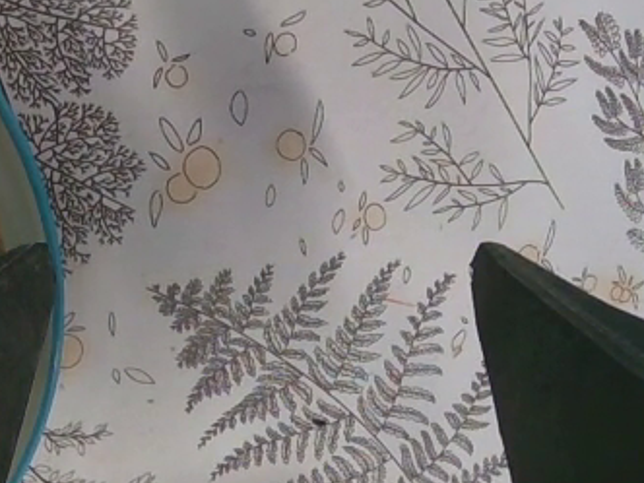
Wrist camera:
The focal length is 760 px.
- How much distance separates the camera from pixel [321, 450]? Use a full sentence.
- The estimated depth of pixel [321, 450] from the camera is 24.0 centimeters.
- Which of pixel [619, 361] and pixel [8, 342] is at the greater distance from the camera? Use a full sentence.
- In terms of distance to the camera, between pixel [619, 361] and pixel [8, 342] the larger belongs to pixel [8, 342].
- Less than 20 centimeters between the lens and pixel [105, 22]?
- yes
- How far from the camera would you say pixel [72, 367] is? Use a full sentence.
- The estimated depth of pixel [72, 367] from the camera is 20.0 centimeters.
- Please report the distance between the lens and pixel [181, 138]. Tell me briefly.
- From the lens, pixel [181, 138] is about 18.7 centimeters away.
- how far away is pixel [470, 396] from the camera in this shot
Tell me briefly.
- The scene depth at pixel [470, 396] is 25.4 centimeters.
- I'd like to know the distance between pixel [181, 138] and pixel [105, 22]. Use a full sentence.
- The vector from pixel [181, 138] to pixel [105, 22] has a length of 3.4 centimeters.
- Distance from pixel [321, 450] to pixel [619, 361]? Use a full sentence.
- The vector from pixel [619, 361] to pixel [321, 450] has a length of 16.0 centimeters.
